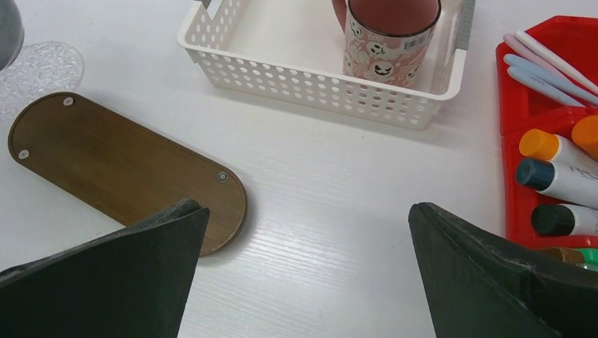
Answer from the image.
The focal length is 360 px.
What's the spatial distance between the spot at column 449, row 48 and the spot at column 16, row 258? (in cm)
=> 52.2 centimetres
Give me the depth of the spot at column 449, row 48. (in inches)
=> 15.0 inches
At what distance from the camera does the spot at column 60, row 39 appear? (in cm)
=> 50.8 centimetres
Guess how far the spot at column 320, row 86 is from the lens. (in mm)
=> 375 millimetres
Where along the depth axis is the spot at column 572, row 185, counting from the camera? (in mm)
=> 294 millimetres
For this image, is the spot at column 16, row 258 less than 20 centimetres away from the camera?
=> nope
